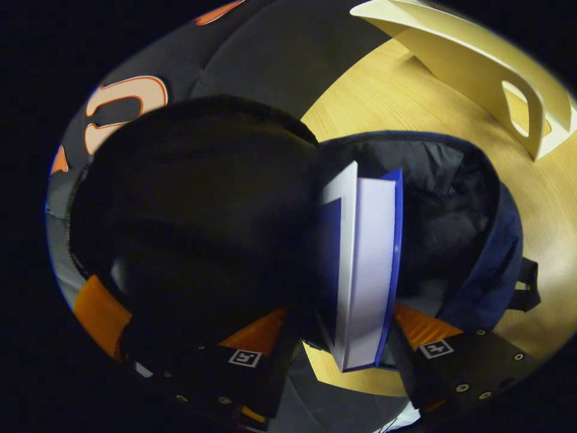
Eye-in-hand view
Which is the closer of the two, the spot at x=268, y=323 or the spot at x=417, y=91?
the spot at x=268, y=323

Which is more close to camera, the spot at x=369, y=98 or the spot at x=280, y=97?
the spot at x=369, y=98

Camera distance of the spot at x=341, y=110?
35.2 cm

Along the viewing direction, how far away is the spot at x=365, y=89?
29.1 cm

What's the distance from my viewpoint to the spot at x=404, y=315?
7.6 cm

